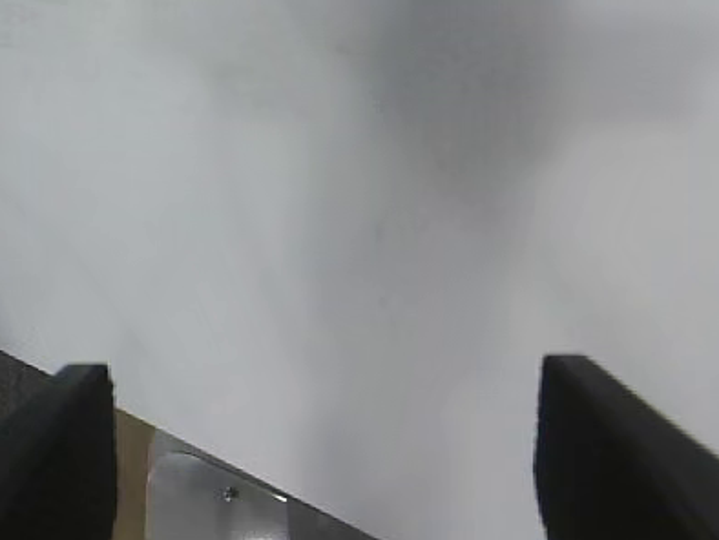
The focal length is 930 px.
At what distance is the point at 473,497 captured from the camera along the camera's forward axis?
0.347 meters

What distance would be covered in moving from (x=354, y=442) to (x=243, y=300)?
0.071 meters

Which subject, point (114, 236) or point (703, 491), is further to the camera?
point (114, 236)

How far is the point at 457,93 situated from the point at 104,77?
0.163m

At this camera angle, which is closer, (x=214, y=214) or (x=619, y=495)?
(x=619, y=495)

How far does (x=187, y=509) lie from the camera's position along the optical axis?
0.529 m

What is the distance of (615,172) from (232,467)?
0.671 feet

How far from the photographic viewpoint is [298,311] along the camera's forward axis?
0.368m

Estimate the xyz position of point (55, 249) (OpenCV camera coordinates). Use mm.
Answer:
(-141, -10, 428)

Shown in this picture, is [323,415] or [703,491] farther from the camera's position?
[323,415]

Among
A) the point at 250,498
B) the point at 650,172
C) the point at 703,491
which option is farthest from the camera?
the point at 250,498

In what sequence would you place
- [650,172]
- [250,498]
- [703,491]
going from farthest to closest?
[250,498], [650,172], [703,491]

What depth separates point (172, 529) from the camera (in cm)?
53.9

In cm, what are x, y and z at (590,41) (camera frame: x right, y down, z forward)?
(7.2, -7.1, 29.2)

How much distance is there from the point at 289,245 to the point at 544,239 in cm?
10.2

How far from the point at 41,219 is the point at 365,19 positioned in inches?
7.62

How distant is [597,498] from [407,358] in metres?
0.245

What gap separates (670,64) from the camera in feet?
0.927

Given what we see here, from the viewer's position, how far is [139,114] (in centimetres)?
38.7

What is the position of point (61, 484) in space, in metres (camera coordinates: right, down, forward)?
(-0.031, 0.023, 0.100)

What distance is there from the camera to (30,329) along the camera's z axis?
0.447 meters

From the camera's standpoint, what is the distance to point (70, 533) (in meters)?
0.103

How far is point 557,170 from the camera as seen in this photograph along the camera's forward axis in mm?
306
